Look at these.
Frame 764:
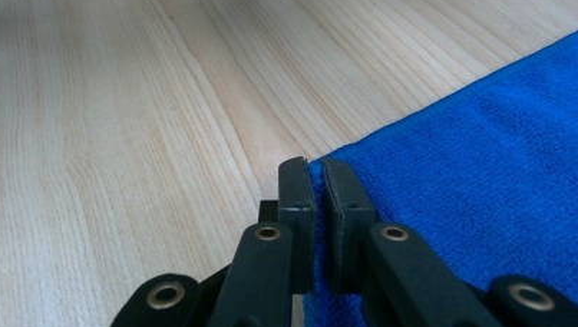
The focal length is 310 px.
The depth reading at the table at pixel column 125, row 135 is 13.2 centimeters.
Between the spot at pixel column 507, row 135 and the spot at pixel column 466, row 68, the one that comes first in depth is the spot at pixel column 507, row 135.
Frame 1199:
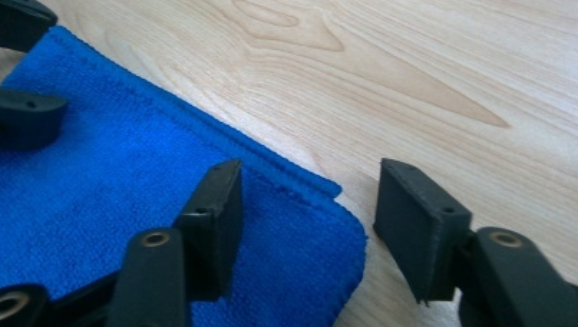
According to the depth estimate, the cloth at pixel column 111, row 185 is 9.8 centimeters from the camera.
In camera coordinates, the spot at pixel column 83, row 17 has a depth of 15.2 centimeters.
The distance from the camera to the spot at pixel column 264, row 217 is 8.8 centimeters.
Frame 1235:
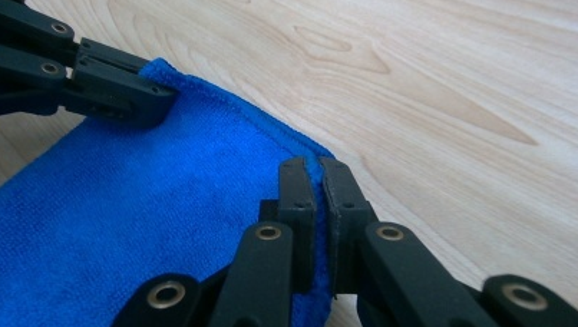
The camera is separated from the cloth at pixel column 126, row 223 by 12.0 centimeters.
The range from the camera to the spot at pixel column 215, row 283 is 6.4 centimeters.
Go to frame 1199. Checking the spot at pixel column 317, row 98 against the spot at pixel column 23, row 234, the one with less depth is the spot at pixel column 23, row 234.
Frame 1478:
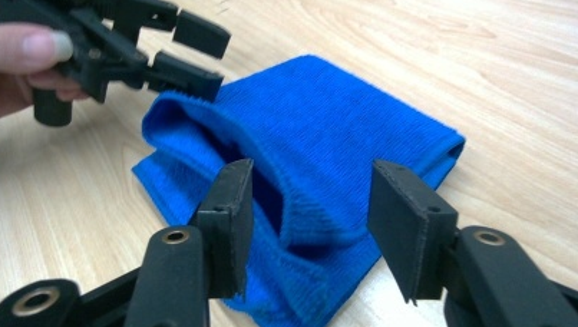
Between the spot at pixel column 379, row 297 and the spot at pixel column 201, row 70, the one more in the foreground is the spot at pixel column 379, row 297.
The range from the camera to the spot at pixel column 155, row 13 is 21.7 centimeters.
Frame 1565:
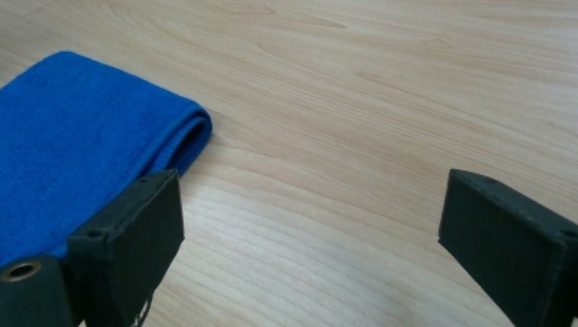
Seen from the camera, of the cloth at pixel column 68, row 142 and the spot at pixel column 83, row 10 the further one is the spot at pixel column 83, row 10.
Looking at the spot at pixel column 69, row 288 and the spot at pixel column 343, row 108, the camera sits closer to the spot at pixel column 69, row 288.
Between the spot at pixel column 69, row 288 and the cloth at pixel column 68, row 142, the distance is 15.6 centimeters.
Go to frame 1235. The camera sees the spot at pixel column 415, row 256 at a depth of 6.2 centimeters.
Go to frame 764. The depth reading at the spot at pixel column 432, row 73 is 14.9 centimeters.
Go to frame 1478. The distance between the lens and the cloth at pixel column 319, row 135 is 19.3 centimeters.
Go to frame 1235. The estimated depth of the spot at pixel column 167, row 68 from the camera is 13.5 centimeters.
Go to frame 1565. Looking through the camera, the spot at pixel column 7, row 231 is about 16.0 centimeters away.
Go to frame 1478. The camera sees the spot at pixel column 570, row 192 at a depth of 16.9 centimeters.
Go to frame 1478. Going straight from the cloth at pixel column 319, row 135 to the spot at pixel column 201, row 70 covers 8.0 centimeters.
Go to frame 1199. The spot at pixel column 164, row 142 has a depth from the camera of 10.2 centimeters.
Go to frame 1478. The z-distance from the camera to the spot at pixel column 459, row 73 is 23.8 centimeters.
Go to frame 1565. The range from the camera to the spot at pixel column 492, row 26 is 24.4 centimeters.
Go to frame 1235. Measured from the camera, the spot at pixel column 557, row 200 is 12.5 centimeters away.
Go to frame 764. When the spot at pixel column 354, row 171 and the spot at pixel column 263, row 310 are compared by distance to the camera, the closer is the spot at pixel column 263, row 310.
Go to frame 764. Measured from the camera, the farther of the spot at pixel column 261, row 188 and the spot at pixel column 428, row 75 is the spot at pixel column 428, row 75.
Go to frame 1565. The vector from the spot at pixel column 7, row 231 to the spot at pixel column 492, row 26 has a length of 34.8 centimeters.
